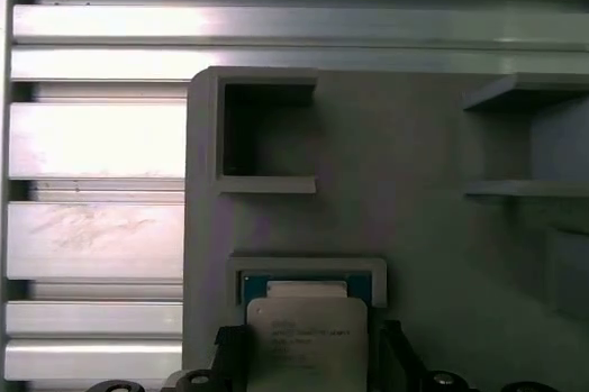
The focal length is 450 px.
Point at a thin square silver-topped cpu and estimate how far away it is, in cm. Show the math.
Position in the image: (308, 365)
Endpoints: (255, 356), (368, 356)
Apparent size = 368 - 255 = 113 px
Real size ~ 4.0 cm
Distance from the camera = focal length * real size / apparent size = 450 * 4.0 / 113 = 15.9 cm
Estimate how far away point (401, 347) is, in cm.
13.4
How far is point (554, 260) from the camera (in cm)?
17.2
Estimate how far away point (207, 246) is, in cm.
17.2
